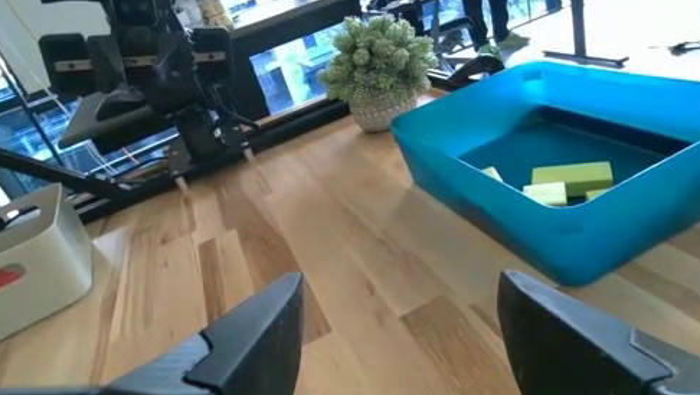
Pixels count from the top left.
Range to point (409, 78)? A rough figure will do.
59 cm
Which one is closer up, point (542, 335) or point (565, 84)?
point (542, 335)
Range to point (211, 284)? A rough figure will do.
44 cm
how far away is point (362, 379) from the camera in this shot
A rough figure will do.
29 cm
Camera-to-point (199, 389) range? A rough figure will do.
6 cm
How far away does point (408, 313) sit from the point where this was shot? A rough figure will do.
33 cm
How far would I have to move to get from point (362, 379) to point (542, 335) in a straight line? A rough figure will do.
22 cm
